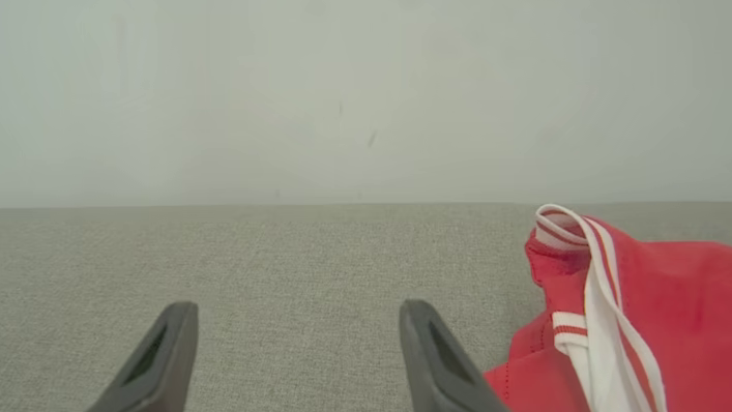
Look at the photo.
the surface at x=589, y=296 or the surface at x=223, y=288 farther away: The surface at x=223, y=288
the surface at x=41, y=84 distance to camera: 563 mm
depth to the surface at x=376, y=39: 510 mm
